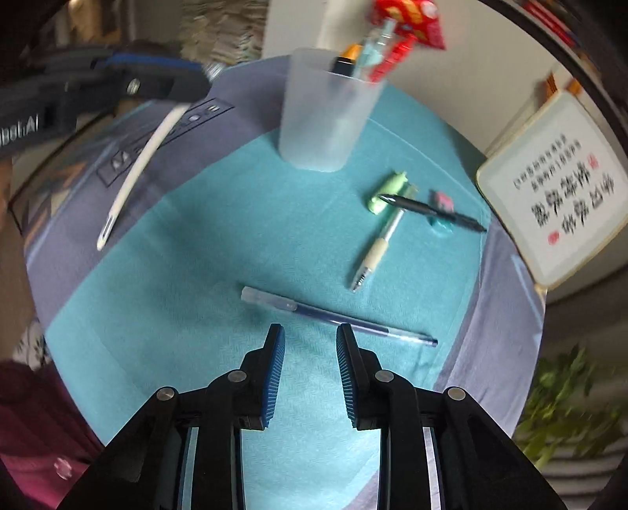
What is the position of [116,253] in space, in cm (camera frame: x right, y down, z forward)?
(-14.5, -1.1, 13.6)

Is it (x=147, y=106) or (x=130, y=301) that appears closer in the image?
(x=130, y=301)

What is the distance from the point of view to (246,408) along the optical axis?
6.6cm

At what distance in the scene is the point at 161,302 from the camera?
0.438ft

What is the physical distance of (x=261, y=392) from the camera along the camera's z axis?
7.5cm

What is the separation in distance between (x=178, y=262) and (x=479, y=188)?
34.6 centimetres

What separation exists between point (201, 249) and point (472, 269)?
9.39 inches

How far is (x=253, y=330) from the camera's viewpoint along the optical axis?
141 mm

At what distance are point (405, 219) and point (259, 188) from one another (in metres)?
0.129

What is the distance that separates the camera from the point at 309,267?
0.165 m

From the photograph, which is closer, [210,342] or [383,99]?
[210,342]

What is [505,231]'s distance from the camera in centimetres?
23.9

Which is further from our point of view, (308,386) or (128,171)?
(128,171)

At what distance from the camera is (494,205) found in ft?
0.805

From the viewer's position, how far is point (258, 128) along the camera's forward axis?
211mm

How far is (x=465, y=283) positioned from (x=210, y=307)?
0.693 feet

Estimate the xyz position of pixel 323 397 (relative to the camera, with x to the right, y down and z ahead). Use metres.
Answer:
(0.007, 0.079, 0.133)
